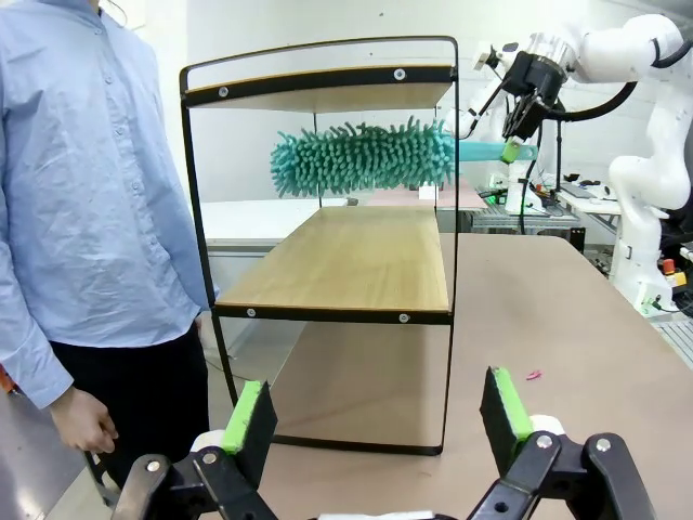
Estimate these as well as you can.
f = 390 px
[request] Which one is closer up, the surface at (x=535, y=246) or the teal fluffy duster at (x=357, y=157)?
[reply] the teal fluffy duster at (x=357, y=157)
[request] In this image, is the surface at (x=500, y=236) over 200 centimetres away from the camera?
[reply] no
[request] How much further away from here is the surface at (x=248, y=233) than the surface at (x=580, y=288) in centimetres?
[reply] 51.1 centimetres
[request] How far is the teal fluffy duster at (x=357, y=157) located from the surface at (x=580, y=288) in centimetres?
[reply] 50.7 centimetres
